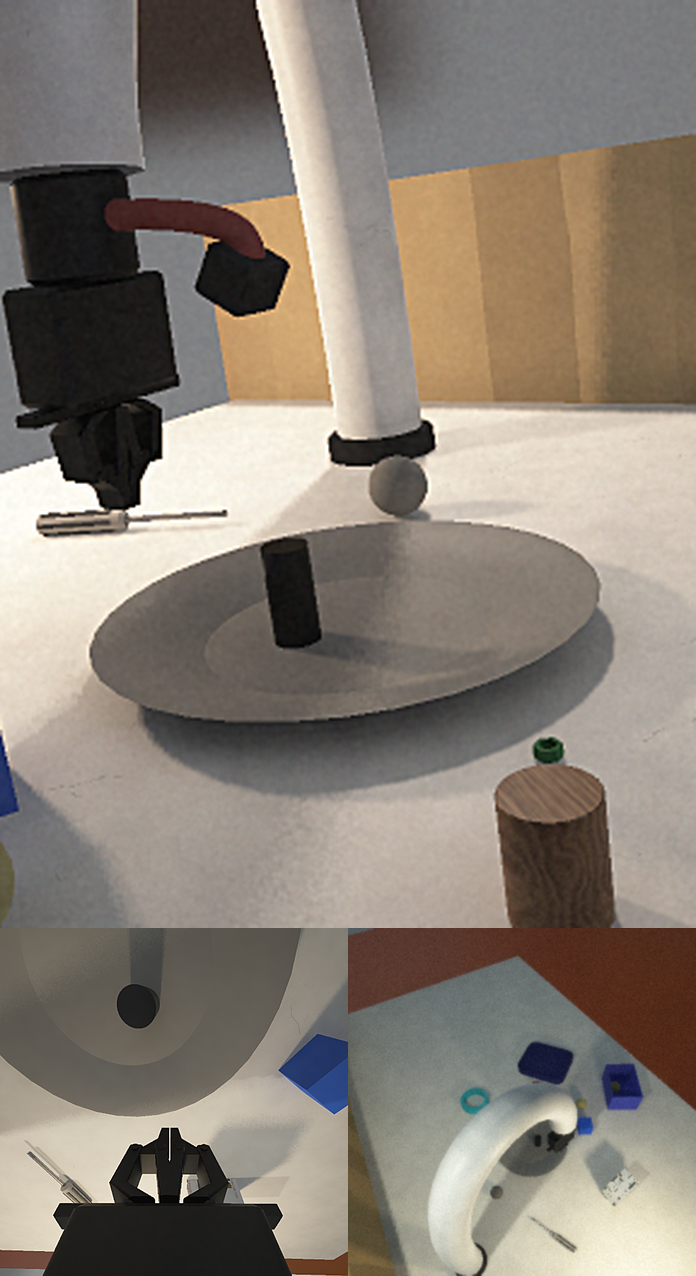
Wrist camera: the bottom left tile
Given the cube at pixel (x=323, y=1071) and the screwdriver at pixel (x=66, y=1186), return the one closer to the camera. the cube
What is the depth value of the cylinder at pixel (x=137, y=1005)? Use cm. 10.1 cm
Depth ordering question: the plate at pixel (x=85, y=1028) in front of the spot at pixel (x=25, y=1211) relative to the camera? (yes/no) yes
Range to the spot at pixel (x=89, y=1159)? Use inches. 9.8 in
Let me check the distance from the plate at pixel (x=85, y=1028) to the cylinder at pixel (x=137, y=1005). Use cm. 7.6 cm
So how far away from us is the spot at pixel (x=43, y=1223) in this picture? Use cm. 34.4 cm
